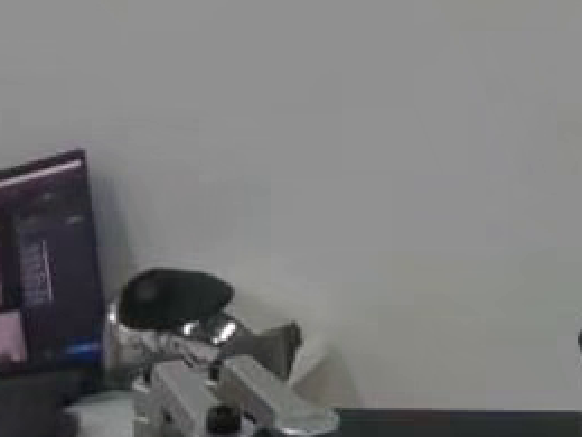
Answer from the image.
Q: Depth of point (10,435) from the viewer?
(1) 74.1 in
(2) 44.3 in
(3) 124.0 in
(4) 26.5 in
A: (4)
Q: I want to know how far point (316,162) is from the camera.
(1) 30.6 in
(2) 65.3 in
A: (1)
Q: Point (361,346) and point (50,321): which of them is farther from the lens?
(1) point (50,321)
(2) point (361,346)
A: (1)
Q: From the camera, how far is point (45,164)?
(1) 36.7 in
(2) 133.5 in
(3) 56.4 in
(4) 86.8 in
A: (1)
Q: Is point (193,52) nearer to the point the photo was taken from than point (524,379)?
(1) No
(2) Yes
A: (1)
